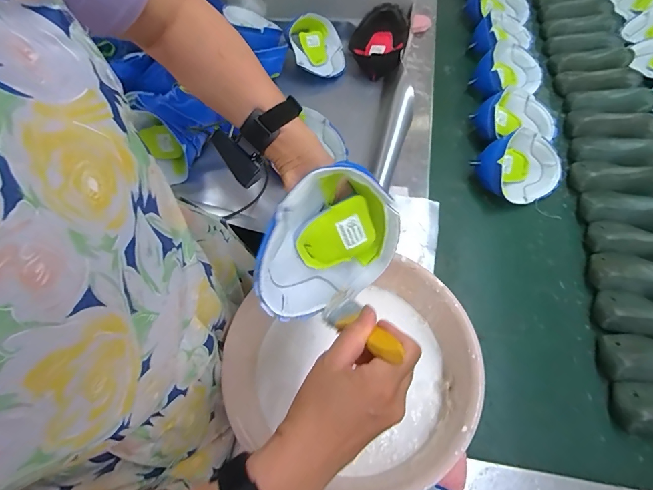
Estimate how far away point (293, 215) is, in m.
0.335
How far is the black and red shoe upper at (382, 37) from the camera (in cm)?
89.8
